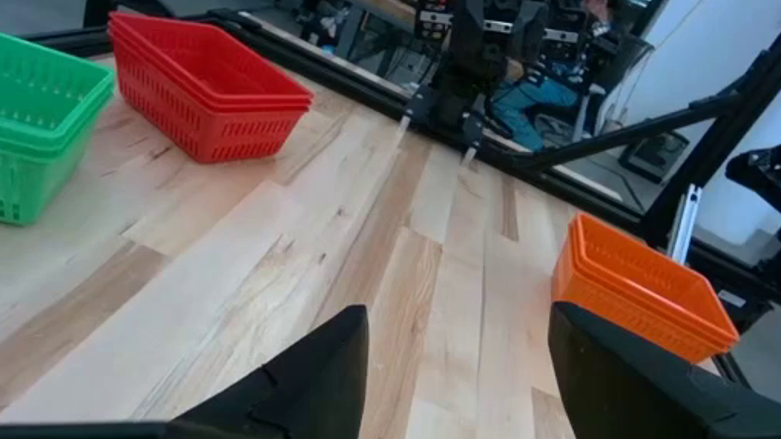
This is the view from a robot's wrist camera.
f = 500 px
**Question:** Is the green basket at pixel [14, 97] less than 16 centimetres away from the gripper tips or not? (yes/no)
**Answer:** no

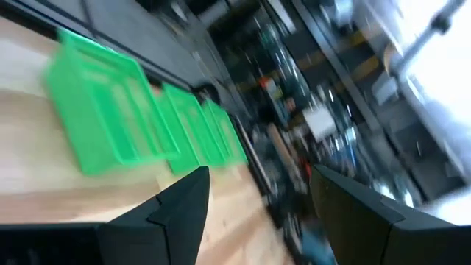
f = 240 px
**Question:** Is the green basket at pixel [118, 132] less than 20 centimetres away from the gripper tips or not? (yes/no)
**Answer:** no

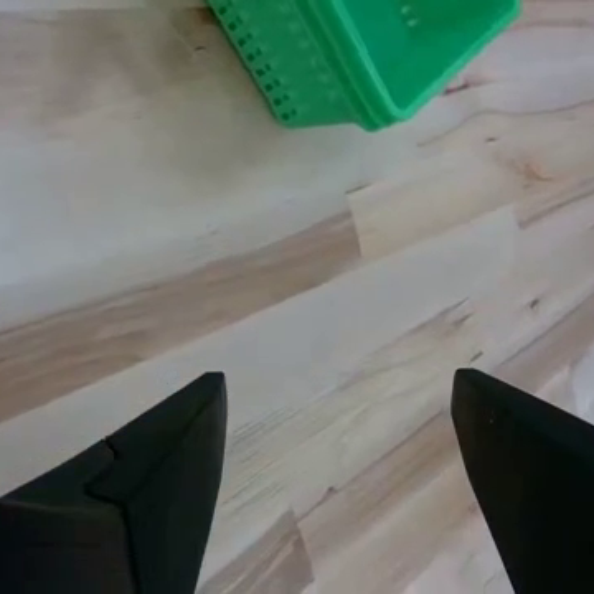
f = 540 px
**Question:** Is the green basket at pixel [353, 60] less than 7.8 centimetres away from the gripper tips or not? (yes/no)
**Answer:** no

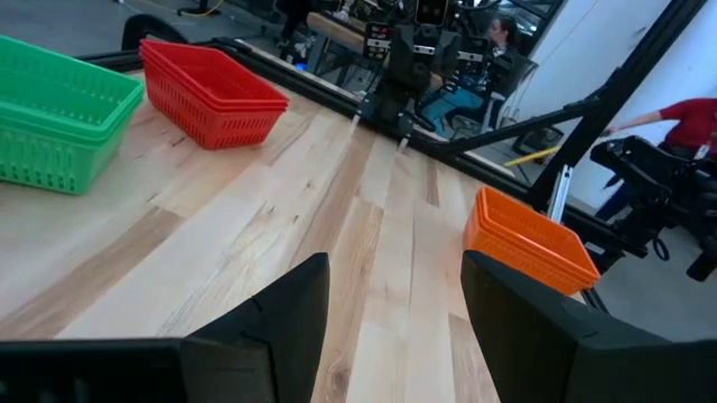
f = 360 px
**Question:** Is the orange basket at pixel [511, 233] less than 20 centimetres away from the gripper tips or not? (yes/no)
**Answer:** no

